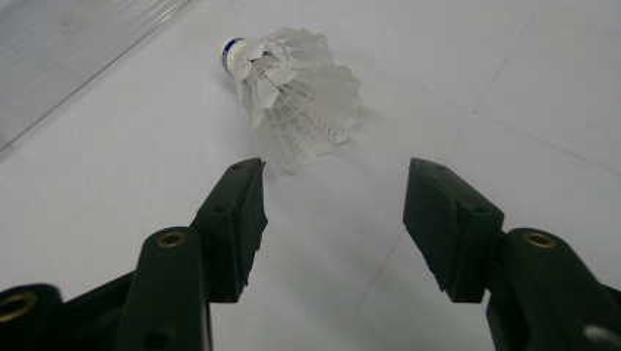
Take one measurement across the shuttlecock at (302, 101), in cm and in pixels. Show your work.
Physical size ~ 7.3 cm
Edge pixels: (275, 33), (323, 155)
Size in pixels = sqrt((323 - 275)**2 + (155 - 33)**2) = 131 px
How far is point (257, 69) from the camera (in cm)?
16.3
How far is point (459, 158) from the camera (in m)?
0.182
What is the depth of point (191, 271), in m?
0.061
